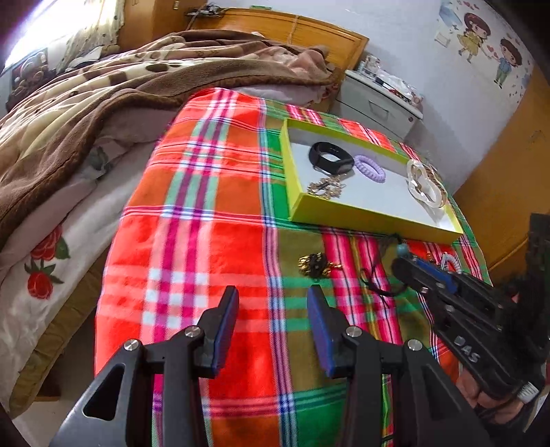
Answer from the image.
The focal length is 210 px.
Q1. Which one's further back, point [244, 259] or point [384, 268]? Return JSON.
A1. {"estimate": "point [384, 268]"}

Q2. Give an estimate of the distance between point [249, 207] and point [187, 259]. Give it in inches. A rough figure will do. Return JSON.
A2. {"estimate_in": 3}

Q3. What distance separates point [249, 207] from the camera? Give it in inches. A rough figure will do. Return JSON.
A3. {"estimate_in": 7}

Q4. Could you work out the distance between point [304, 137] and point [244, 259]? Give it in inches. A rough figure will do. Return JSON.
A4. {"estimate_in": 8}

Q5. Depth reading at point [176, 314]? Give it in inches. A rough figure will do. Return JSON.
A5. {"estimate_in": 5}

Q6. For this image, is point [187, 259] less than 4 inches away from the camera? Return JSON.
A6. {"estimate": false}

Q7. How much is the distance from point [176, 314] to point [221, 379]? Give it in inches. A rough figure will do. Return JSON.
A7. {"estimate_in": 2}

